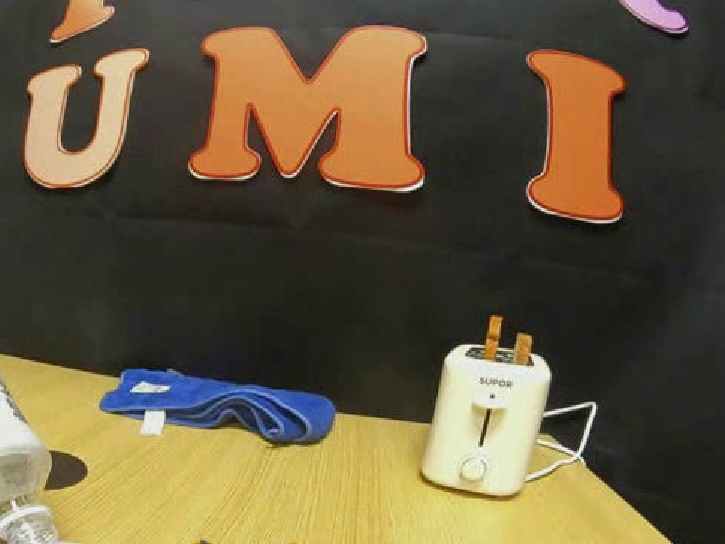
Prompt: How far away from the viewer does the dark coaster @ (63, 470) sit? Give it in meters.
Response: 0.369

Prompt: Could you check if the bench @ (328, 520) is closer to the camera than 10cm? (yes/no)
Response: No

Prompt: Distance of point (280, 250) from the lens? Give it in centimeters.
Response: 67.2

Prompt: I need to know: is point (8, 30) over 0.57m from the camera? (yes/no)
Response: Yes

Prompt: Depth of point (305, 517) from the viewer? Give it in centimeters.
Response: 37.1

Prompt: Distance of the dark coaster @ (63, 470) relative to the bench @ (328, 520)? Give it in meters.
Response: 0.277

